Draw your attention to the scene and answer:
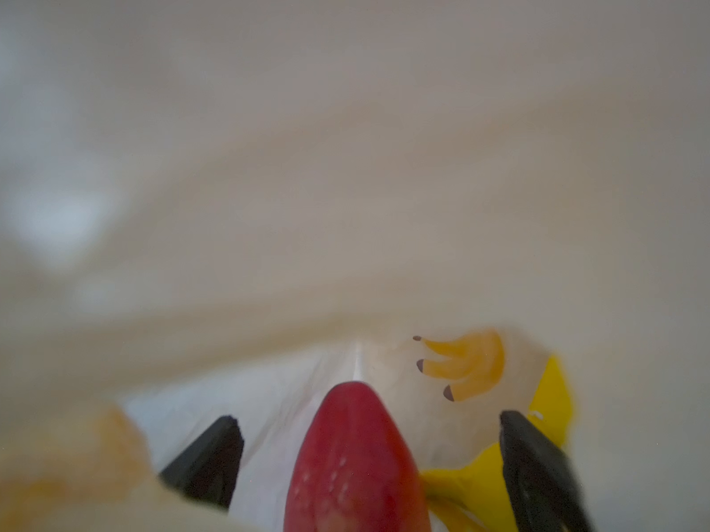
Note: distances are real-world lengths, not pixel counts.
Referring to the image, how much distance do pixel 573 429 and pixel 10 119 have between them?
19.92 inches

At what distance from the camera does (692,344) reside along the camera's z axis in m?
0.14

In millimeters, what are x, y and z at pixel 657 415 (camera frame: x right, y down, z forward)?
(137, 63, 132)

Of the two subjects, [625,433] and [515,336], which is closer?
[625,433]

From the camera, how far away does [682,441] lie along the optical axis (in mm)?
123

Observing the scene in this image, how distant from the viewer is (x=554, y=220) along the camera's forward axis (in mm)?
214

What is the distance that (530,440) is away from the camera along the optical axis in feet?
0.25

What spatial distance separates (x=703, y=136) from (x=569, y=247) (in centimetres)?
11.1

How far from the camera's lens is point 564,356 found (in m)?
0.17

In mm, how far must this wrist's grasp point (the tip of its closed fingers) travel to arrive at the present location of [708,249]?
205

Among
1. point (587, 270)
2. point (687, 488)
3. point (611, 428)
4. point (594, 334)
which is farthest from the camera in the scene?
point (587, 270)

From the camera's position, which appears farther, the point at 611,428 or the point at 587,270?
the point at 587,270

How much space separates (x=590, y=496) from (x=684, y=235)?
185 millimetres

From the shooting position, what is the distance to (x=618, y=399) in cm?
14.2

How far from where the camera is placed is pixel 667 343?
0.14 metres

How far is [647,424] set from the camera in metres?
0.13

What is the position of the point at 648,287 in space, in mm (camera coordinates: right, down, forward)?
(163, 11, 160)

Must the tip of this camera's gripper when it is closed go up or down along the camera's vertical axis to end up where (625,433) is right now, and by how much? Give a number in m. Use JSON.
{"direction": "down", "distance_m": 0.024}

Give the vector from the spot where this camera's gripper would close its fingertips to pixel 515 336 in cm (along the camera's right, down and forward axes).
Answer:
(9.9, -0.7, 9.0)

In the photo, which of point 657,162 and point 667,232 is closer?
point 667,232

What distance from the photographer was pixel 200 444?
0.270 feet

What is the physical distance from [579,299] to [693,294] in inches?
1.89

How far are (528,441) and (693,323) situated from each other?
13.9 centimetres

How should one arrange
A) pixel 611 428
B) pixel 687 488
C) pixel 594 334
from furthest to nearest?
1. pixel 594 334
2. pixel 611 428
3. pixel 687 488

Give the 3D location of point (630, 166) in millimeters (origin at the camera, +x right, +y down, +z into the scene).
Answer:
(197, -67, 204)

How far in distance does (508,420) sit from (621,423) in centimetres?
9.7
